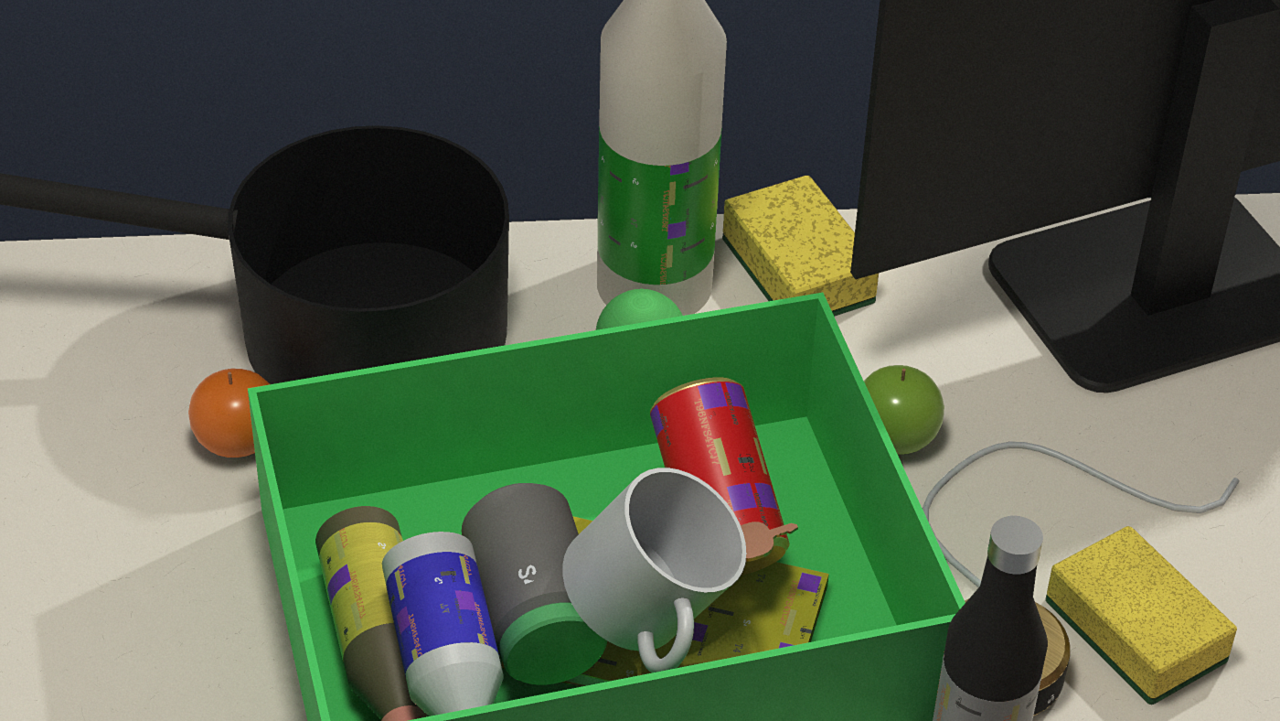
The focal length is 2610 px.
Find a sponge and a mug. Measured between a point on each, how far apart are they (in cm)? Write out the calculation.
Sponge: at (1140, 614), depth ≈ 171.3 cm
Mug: at (676, 543), depth ≈ 168.8 cm
Offset in the image plane ≈ 31.0 cm
Depth offset = 171.3 - 168.8 = 2.5 cm
Total distance = √(offset in the image plane² + depth offset²) = √(31.0² + 2.5²) = 31.1 cm
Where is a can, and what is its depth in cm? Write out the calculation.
Location: (720, 451)
Edge pixels: (681, 470), (759, 447)
Apparent size = √((759 - 681)² + (470 - 447)²) = 81 px
Real size ≈ 5.5 cm
Distance = focal length × real size / apparent size = 2610 × 5.5 / 81 = 177.2 cm
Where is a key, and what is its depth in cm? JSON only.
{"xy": [762, 538], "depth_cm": 168.7}
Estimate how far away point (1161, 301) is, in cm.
195.0
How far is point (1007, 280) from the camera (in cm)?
198.0
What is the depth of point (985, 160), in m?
1.805
